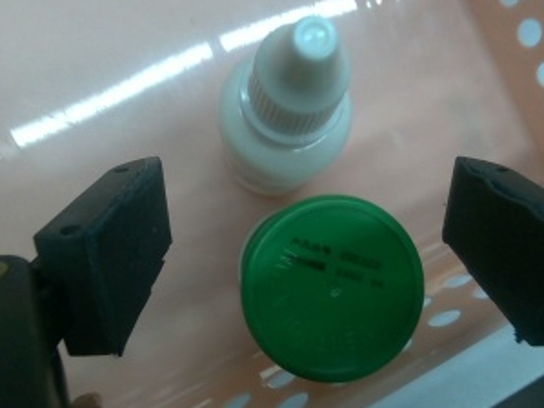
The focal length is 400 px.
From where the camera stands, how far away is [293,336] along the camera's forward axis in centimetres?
8.2

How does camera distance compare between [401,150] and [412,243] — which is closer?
[412,243]

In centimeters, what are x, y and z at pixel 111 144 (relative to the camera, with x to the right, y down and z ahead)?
(-5.3, -2.0, 13.4)

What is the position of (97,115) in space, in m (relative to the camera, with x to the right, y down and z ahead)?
(-0.058, -0.029, 0.134)

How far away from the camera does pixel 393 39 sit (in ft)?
0.470

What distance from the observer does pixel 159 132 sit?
0.136 meters

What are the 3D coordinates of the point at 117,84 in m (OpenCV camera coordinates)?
(-0.052, -0.040, 0.135)

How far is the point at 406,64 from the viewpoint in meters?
0.143

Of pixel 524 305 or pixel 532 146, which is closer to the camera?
pixel 524 305

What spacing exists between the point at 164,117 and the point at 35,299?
0.087 m

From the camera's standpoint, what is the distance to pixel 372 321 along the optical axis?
0.273 feet

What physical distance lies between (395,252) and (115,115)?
0.335 feet

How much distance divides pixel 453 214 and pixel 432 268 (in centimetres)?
5.4

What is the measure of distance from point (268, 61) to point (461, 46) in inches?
4.52

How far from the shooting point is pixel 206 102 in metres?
0.138

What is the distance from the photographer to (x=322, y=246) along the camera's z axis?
84mm

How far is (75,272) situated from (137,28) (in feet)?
0.330

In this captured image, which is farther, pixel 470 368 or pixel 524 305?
pixel 470 368

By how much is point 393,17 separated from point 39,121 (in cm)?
12.9

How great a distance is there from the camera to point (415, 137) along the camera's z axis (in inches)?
5.60

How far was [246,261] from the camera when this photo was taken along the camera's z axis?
0.274 ft
